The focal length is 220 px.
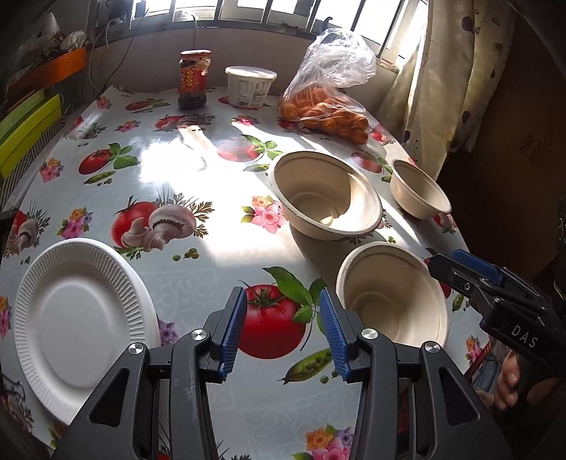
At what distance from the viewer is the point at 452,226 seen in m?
0.328

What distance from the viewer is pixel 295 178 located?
0.852 feet

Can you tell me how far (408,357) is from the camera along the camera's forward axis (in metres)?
0.061

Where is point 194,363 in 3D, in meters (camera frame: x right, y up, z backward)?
(-0.030, -0.044, -0.062)

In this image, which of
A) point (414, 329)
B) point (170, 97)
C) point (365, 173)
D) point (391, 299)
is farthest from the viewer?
point (170, 97)

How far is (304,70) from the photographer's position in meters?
0.352

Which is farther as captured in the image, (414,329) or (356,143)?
(356,143)

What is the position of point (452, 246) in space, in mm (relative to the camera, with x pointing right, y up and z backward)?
(312, -16, -306)

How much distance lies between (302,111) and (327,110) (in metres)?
0.054

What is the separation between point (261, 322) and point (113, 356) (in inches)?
5.42

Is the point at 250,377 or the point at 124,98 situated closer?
the point at 250,377

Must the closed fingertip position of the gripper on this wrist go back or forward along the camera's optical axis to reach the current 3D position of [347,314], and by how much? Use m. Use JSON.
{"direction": "back", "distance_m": 0.039}

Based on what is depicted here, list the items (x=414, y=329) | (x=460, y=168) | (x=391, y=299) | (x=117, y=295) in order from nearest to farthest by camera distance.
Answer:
1. (x=117, y=295)
2. (x=414, y=329)
3. (x=391, y=299)
4. (x=460, y=168)

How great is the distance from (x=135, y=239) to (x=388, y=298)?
277 mm

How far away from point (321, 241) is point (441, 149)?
0.555 m

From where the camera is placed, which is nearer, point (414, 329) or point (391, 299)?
point (414, 329)

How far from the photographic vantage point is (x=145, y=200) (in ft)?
0.725

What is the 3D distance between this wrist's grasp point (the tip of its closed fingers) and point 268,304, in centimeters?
6.2

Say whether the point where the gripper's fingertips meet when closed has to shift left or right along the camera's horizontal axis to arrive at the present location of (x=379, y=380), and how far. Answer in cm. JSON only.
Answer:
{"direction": "right", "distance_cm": 3.0}

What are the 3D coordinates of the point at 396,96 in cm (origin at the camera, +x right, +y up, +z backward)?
(41.4, 50.8, -58.3)

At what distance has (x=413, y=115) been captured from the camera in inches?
18.65

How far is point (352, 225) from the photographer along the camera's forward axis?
24.5cm

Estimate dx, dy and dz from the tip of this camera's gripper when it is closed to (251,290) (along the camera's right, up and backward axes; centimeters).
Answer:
(-2.7, -1.3, -6.1)

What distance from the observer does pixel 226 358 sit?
0.073 m

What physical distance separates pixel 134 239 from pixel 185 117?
0.981 feet

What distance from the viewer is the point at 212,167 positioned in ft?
0.916

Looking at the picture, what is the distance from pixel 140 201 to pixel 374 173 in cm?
38.6
